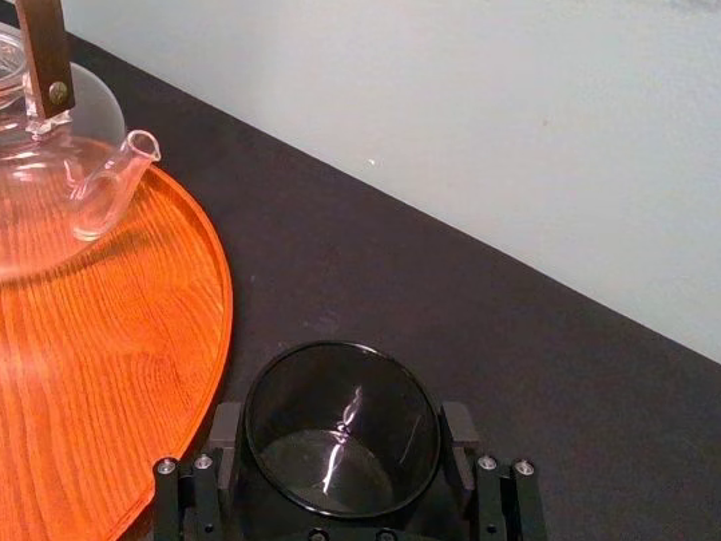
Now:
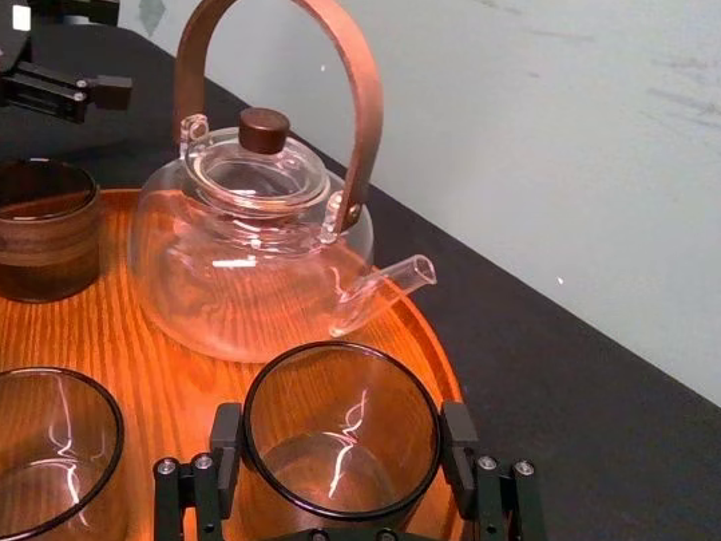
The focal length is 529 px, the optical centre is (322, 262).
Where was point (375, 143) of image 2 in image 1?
[49, 1]
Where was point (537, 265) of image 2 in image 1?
[347, 149]
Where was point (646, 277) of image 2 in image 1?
[442, 142]
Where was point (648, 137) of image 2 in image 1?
out of view
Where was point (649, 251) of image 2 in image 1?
[439, 113]
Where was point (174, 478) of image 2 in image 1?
on the gripper
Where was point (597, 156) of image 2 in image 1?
[377, 19]
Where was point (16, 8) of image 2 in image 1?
out of view
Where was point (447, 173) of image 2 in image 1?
[249, 65]
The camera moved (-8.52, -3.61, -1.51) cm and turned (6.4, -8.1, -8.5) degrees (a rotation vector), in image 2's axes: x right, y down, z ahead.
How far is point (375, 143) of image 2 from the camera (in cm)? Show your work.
Same point in image 1: (49, 1)
Lens distortion: small
Without the rotation = (49, 1) rotated by (-6.4, 8.1, 8.5) degrees = (180, 54)
Parallax in x = 180 − 375 = -195 px
Pixels from centre = 180 − 322 = -142 px
Depth = (focal length × move right − pixels from centre × move ahead) ÷ parallax = (529 × (-8.52) − (-142) × (-1.51)) ÷ (-195) = (-4507.08 − 214.42) ÷ (-195) = -4721.5 ÷ (-195) = 24.2 cm
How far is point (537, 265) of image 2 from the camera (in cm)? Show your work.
Same point in image 1: (347, 149)
Lens distortion: small
Without the rotation = (347, 149) rotated by (-6.4, 8.1, 8.5) degrees = (434, 218)
Parallax in x = 434 − 537 = -103 px
Pixels from centre = 434 − 322 = 112 px
Depth = (focal length × move right − pixels from centre × move ahead) ÷ parallax = (529 × (-8.52) − 112 × (-1.51)) ÷ (-103) = (-4507.08 − (-169.12)) ÷ (-103) = -4337.96 ÷ (-103) = 42.1 cm
